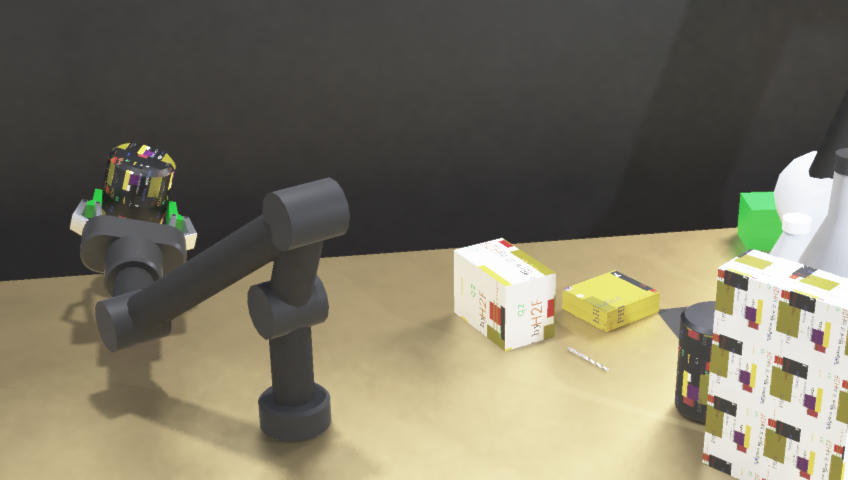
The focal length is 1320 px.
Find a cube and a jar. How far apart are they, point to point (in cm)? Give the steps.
Cube: at (759, 221), depth ≈ 174.2 cm
Jar: at (137, 183), depth ≈ 157.5 cm
Offset in the image plane ≈ 78.5 cm
Depth offset = 174.2 - 157.5 = 16.7 cm
Distance = √(offset in the image plane² + depth offset²) = √(78.5² + 16.7²) = 80.3 cm
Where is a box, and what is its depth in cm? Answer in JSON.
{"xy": [504, 293], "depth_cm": 148.9}
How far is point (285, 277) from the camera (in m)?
1.27
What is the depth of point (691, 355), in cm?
134.5
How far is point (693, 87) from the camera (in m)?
1.95
